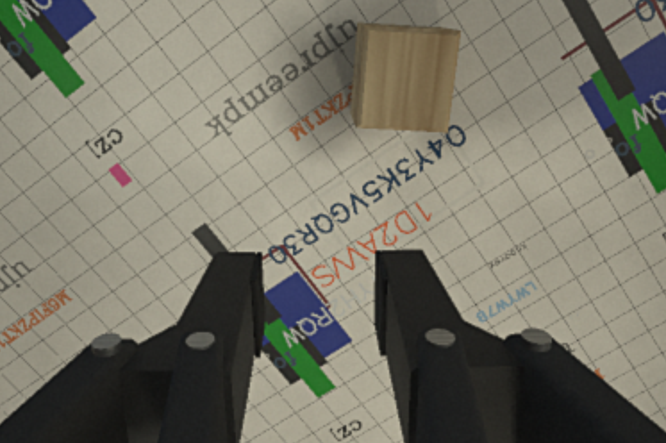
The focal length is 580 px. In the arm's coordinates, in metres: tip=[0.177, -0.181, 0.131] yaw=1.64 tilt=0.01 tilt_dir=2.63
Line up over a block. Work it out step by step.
Block: pixel (404, 77)
Spot straight below the gripper: (315, 183)
Gap right in the image ≈ 0.027 m
Gap up in the image ≈ 0.041 m
Image right, in the arm's axes = (cos(yaw), sin(yaw)) = (cos(1.64), sin(1.64)) = (-0.069, 0.998)
Image up, in the arm's axes = (-sin(yaw), cos(yaw)) = (-0.998, -0.069)
Move = gap right * image right + gap up * image up = 0.027 * (-0.069, 0.998) + 0.041 * (-0.998, -0.069) = (-0.043, 0.024) m
New position = tip + move = (0.177, -0.181) + (-0.043, 0.024) = (0.134, -0.157) m
Distance to move = sqrt((-0.043)^2 + 0.024^2) = 0.049 m
Already lined up (within 0.02 m)? 0.049 >= 0.02, so no
